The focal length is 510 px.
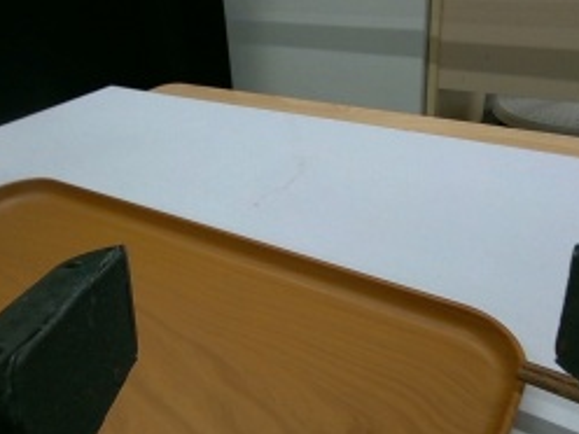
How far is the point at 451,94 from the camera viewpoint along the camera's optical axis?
1567 mm

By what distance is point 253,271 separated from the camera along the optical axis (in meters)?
0.282

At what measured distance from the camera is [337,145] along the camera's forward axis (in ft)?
1.422

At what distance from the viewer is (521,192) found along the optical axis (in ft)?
1.110

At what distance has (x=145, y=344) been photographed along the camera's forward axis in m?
0.239

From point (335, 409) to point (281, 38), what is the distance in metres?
1.598

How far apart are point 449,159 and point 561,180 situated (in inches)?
3.17

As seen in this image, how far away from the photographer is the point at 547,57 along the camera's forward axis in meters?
1.251

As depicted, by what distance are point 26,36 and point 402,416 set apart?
3.927 feet

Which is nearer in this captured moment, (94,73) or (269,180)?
(269,180)

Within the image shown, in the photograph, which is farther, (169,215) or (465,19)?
(465,19)

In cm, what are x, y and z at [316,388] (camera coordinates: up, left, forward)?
(-7.1, -1.1, 20.7)

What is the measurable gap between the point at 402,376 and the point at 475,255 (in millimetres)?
103

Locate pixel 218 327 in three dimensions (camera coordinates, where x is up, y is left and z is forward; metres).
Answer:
(-0.054, 0.034, 0.245)

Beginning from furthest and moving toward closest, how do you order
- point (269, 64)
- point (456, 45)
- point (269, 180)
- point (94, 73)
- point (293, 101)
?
point (269, 64) → point (456, 45) → point (94, 73) → point (293, 101) → point (269, 180)

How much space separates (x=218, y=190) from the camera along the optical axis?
1.246 ft

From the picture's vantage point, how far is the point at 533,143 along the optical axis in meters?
0.444

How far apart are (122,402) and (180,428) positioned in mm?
30

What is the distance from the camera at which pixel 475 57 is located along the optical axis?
135.6cm

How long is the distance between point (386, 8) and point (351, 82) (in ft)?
0.805

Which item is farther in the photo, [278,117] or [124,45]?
[124,45]

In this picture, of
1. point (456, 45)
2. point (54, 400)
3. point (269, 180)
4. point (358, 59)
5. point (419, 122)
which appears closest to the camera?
point (54, 400)

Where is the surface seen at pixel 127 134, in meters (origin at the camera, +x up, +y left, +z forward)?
(0.081, 0.158, 0.503)
